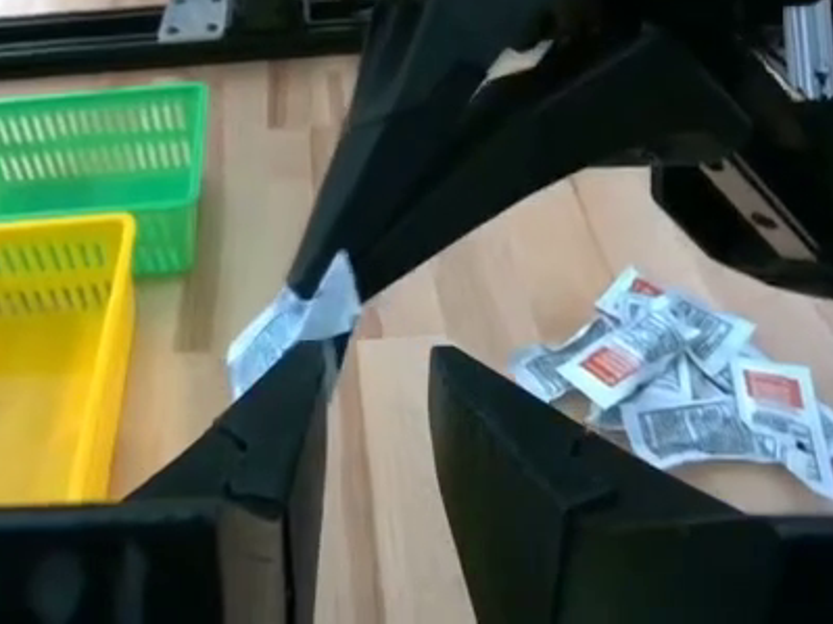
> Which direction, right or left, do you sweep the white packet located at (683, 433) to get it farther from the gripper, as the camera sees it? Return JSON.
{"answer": "right"}
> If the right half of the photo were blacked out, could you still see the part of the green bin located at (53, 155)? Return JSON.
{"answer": "yes"}
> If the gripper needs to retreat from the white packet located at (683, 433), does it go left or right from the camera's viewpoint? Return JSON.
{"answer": "left"}
